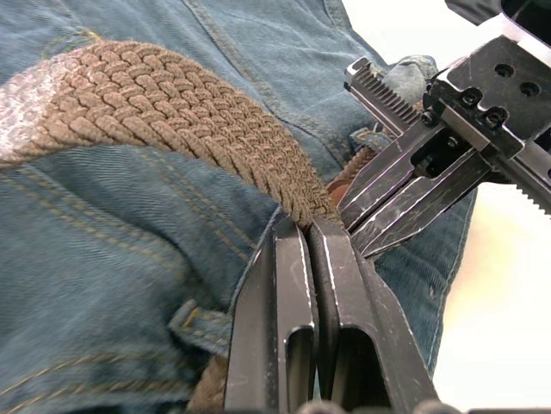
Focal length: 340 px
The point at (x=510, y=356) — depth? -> Around 15.8cm.
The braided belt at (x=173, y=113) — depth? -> Around 7.0cm.
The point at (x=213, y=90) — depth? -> Around 7.8cm.
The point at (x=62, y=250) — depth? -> Around 11.8cm.
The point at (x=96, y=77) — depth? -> Around 6.7cm.
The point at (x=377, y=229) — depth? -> Around 12.0cm.
